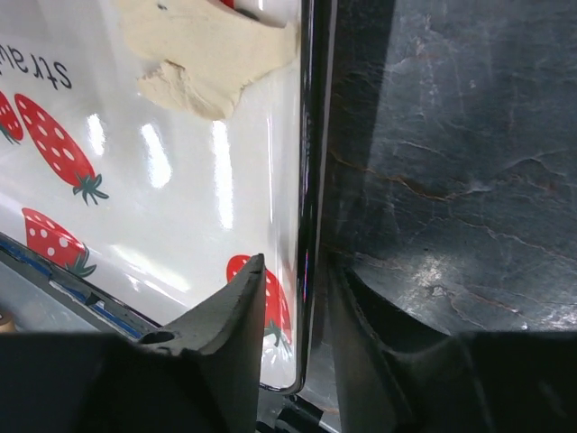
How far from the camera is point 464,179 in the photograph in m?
0.102

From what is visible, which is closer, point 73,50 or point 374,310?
point 374,310

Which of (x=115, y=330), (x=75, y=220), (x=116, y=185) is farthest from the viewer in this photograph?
(x=115, y=330)

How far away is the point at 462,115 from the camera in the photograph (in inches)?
3.64

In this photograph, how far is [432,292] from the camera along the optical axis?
133mm

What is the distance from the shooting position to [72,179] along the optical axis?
218 millimetres

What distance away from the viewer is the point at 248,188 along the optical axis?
0.145 meters

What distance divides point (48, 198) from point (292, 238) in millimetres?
190

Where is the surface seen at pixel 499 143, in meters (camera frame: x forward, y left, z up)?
(0.092, -0.051, 0.018)

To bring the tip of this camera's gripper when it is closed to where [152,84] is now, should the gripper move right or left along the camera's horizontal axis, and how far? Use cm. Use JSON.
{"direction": "left", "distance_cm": 4.9}

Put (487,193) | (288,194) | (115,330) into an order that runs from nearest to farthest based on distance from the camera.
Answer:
(487,193) < (288,194) < (115,330)

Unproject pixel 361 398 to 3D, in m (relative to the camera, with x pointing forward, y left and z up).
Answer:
(0.063, -0.012, -0.030)

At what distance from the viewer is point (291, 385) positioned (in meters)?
0.199

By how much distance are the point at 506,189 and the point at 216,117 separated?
8.9 centimetres

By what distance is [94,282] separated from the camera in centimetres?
29.3

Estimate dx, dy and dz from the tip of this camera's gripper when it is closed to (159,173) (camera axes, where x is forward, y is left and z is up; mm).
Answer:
(20, 59, 36)

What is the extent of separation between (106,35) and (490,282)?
5.92 inches

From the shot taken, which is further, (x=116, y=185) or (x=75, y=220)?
(x=75, y=220)

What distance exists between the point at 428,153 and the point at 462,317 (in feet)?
0.211

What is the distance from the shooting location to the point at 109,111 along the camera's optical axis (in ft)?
0.528

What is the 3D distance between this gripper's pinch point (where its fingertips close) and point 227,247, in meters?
0.042

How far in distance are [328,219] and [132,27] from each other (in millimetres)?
88

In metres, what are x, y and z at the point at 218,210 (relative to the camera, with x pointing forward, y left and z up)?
(0.163, 0.029, 0.002)

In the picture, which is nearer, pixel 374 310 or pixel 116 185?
pixel 374 310

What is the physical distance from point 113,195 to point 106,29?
0.093 metres

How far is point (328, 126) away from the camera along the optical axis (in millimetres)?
113

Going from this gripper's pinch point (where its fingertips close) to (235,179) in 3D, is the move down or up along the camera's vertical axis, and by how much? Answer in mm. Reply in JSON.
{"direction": "up", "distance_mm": 31}
